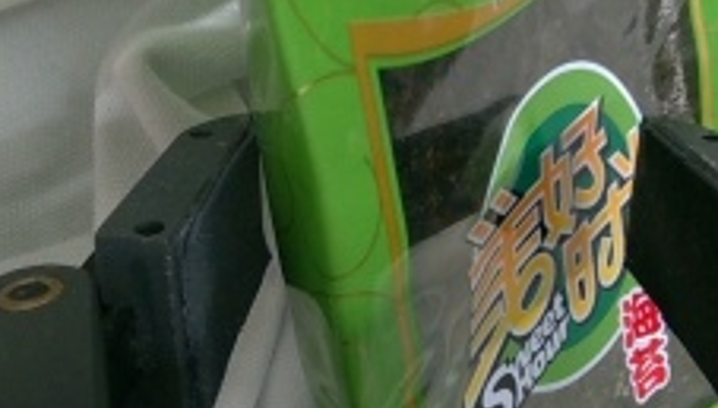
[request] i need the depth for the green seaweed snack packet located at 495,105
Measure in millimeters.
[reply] Looks like 84 mm.
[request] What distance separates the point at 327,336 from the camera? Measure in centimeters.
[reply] The point at 327,336 sits about 7.4 cm away.
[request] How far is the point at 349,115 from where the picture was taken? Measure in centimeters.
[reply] Around 6.5 cm.
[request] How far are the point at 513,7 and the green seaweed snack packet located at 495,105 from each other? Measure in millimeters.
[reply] The distance is about 12 mm.
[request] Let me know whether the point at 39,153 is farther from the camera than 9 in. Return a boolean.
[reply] false
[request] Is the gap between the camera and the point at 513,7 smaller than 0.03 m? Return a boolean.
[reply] false
